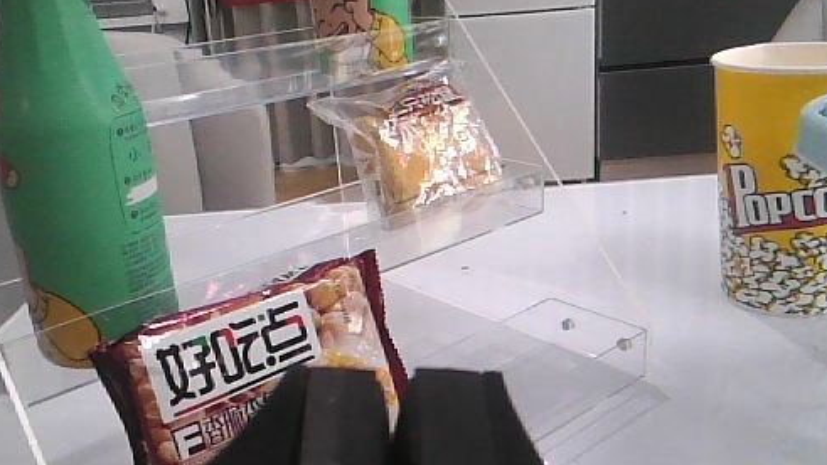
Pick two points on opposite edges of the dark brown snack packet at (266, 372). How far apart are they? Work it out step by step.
Real size ≈ 13.3 cm
Edge pixels: (124, 422), (386, 331)
Size in pixels = √((386 - 124)² + (422 - 331)²) = 277 px
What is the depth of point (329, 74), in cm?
50.7
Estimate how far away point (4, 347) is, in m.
0.356
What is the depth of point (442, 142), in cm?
50.3
